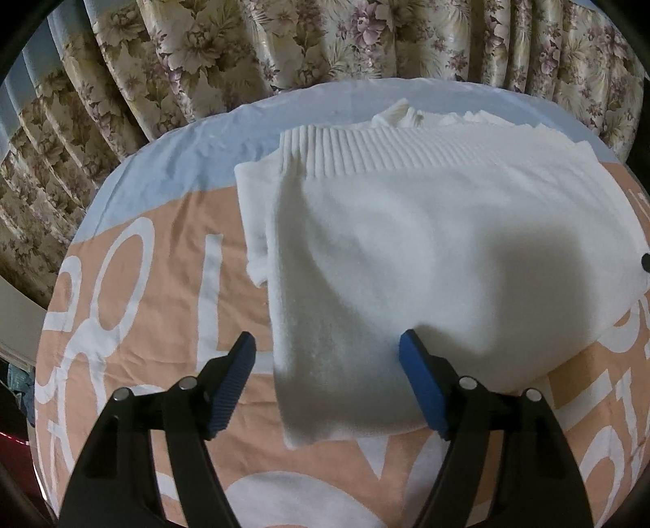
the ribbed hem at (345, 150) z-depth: 7.8 inches.
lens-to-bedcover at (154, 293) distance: 6.6 inches.
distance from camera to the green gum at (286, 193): Not visible.
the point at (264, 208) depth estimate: 7.1 inches.
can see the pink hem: No.
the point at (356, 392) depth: 4.1 inches.
